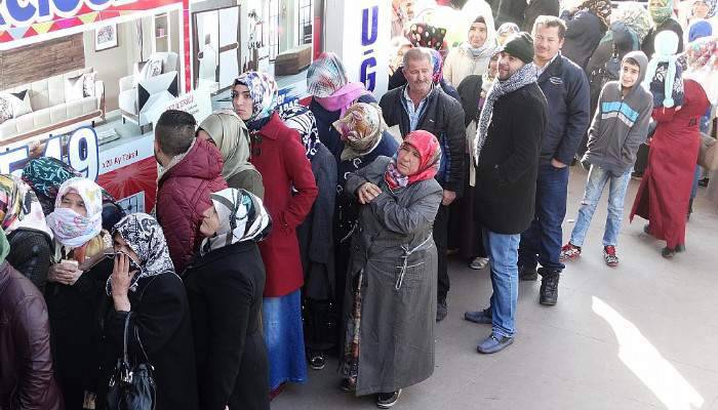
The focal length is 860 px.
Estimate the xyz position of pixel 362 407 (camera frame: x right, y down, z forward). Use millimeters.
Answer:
(19, 1054, 4500)

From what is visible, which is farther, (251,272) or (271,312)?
(271,312)

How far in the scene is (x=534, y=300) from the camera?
5.85 m

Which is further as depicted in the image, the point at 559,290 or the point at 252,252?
the point at 559,290

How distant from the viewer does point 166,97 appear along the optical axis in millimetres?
4605

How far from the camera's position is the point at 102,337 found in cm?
317

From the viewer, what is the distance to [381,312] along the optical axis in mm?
4270

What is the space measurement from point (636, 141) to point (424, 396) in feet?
9.02

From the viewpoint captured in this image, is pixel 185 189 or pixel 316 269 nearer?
pixel 185 189

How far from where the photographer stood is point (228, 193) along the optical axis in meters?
3.31

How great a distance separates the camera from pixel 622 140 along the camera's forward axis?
6.25 m

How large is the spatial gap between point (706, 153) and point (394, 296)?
165 inches

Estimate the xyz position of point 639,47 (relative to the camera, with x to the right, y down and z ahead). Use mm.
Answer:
(2767, -1553, 8531)

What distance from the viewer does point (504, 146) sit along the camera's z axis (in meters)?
4.80

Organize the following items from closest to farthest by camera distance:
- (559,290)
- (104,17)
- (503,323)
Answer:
(104,17)
(503,323)
(559,290)

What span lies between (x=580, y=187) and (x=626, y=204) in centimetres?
52

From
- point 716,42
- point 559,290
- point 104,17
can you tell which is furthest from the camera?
point 716,42

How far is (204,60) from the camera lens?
15.9ft

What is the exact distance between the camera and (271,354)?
173 inches

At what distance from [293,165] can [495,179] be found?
4.17ft

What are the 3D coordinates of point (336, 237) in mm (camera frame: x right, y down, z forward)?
(-121, 177, 4750)

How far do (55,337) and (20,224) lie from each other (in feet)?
1.46

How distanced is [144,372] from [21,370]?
41 cm
